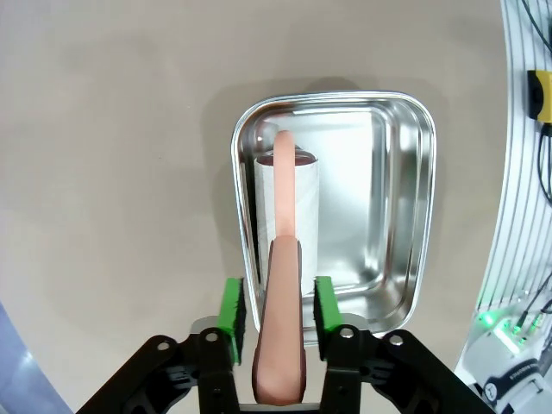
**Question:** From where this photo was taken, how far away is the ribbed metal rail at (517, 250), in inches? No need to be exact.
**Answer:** That's 18in.

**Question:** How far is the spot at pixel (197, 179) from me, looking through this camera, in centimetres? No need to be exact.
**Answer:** Maybe 24cm.

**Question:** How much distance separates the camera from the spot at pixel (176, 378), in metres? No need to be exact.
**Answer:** The spot at pixel (176, 378) sits about 0.09m away.

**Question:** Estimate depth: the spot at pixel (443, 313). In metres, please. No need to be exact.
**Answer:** 0.30m from the camera.

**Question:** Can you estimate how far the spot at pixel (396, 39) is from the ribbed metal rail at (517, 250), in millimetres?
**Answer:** Straight line: 475mm.

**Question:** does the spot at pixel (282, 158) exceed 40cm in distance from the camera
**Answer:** No

